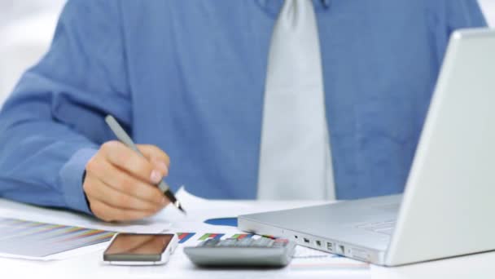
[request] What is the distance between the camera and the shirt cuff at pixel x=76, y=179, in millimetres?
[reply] Somewhere near 1346 millimetres.
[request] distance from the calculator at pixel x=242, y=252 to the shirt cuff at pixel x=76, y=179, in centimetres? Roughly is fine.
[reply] About 39 centimetres apart.
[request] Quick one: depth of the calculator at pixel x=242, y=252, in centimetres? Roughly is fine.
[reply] The depth is 102 centimetres.
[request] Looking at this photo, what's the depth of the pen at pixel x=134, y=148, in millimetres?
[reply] It's roughly 1286 millimetres from the lens.
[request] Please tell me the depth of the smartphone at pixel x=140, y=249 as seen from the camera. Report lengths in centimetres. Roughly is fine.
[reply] I'd say 107 centimetres.
